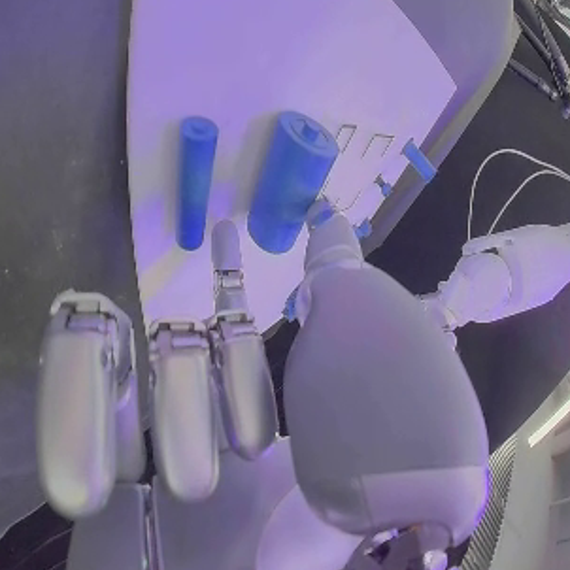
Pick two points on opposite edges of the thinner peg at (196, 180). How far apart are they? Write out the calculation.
Physical size ≈ 4.9 cm
Endpoints: (193, 250), (199, 118)
Size in the image = √((199 - 193)² + (250 - 118)²) = 132 px
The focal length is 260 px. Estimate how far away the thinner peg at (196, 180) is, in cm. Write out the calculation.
Distance = focal length · physical size / size in the image = 260 · 4.9 / 132 = 9.7 cm
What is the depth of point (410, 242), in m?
0.790
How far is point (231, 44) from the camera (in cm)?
7.3
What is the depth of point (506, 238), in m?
0.313
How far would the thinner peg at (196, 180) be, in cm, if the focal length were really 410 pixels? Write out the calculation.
Distance = focal length · physical size / size in the image = 410 · 4.9 / 132 = 15.2 cm
